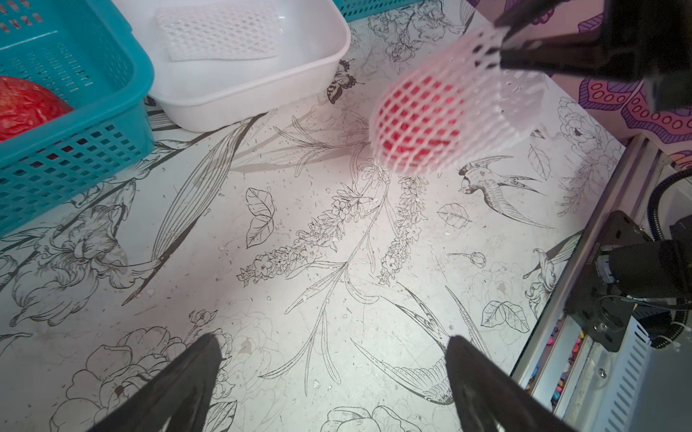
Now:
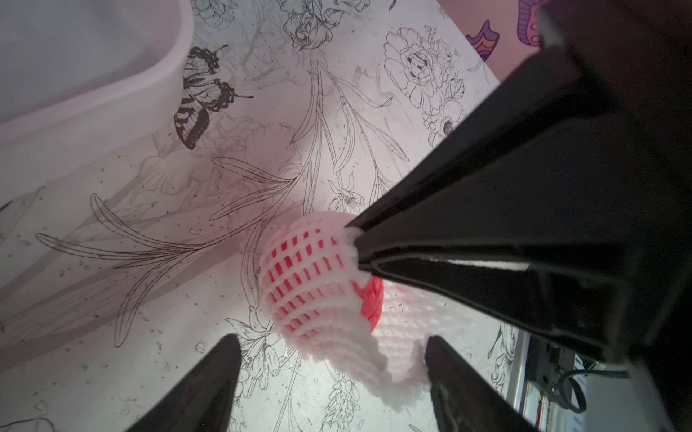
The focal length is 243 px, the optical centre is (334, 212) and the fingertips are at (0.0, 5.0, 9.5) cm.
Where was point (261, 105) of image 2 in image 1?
[369, 88]
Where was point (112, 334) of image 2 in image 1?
[294, 171]
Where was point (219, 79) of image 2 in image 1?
[349, 74]
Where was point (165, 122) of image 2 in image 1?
[324, 89]
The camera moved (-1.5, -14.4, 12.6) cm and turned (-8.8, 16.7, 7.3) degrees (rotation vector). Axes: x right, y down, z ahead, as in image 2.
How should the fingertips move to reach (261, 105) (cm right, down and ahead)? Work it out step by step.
In image 1: (369, 88)
Lens distortion: small, but non-square pixels can throw off triangulation
Estimated depth ~ 20.5 cm
Right of the camera ~ -6.1 cm
Down from the camera ~ -8.5 cm
From the fingertips = (right, down, depth) - fingertips = (-6.1, -8.5, 20.5) - (0.0, 5.0, 9.5) = (-6.1, -13.5, 11.0) cm
Would closing now pinch that exact spot? no
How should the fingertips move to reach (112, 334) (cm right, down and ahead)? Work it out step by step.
In image 1: (294, 171)
Lens distortion: small
Corrected for the turn = (294, 171) rotated by (8.8, -16.7, -7.3) degrees = (203, 136)
Shift in y = 136 - 334 = -198 px
Pixels from centre = 136 - 212 = -76 px
Depth = (focal length * move down - pixels from centre * move ahead) / shift = (243 * (-14.4) - (-76) * 12.6) / (-198) = (-3499.2 - (-957.6)) / (-198) = -2541.6 / (-198) = 12.8 cm
Right of the camera ~ -11.7 cm
Down from the camera ~ 6.1 cm
From the fingertips = (right, down, depth) - fingertips = (-11.7, 6.1, 12.8) - (0.0, 5.0, 9.5) = (-11.7, 1.1, 3.3) cm
Would closing now pinch that exact spot? no
